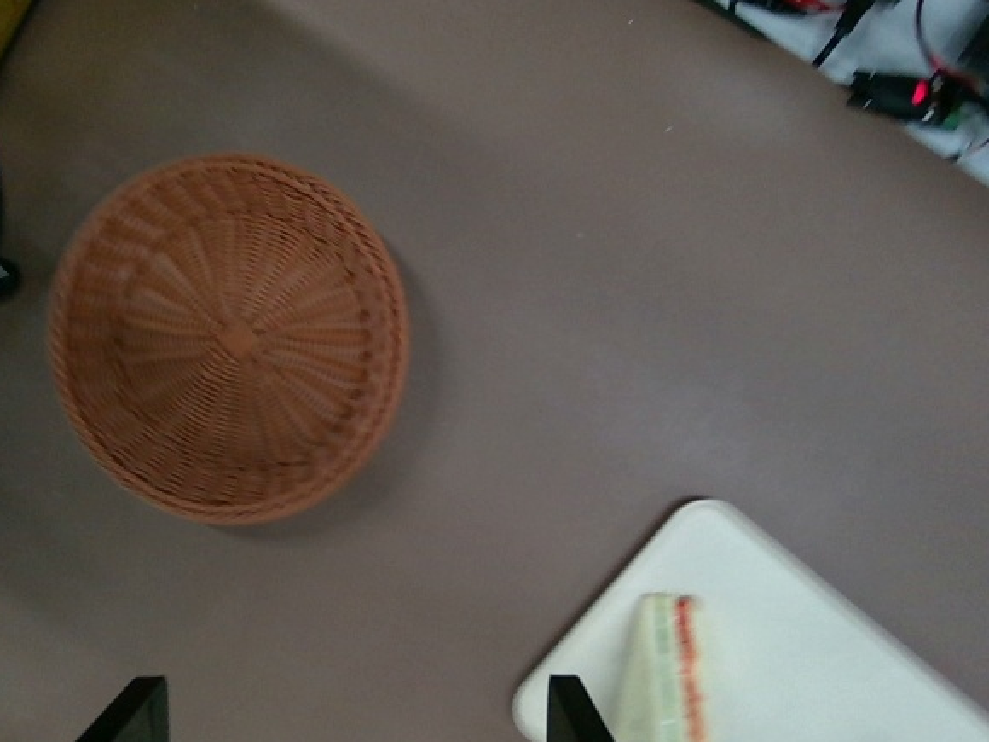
Teleop here, how wide is the basket so I can set the jaws, in centimeters?
28.2
Please report the distance between the lens and the basket. (Unit: centimeters)
55.7
